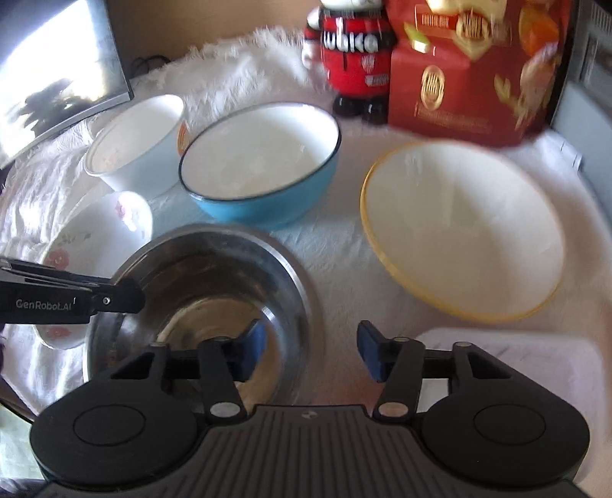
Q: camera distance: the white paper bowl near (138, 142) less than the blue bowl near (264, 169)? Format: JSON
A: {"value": false}
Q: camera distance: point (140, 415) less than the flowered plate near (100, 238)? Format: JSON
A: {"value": true}
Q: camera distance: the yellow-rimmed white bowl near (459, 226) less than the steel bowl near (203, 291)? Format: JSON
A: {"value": false}
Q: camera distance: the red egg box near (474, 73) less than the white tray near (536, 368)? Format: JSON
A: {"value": false}
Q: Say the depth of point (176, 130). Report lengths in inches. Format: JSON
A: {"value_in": 10.7}
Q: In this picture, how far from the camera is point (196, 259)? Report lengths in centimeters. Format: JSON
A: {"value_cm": 17.5}
